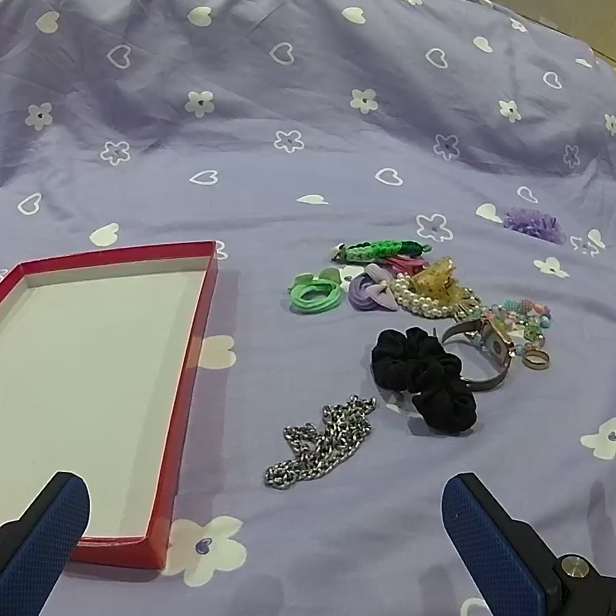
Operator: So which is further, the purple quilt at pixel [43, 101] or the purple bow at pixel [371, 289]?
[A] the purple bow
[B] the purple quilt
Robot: B
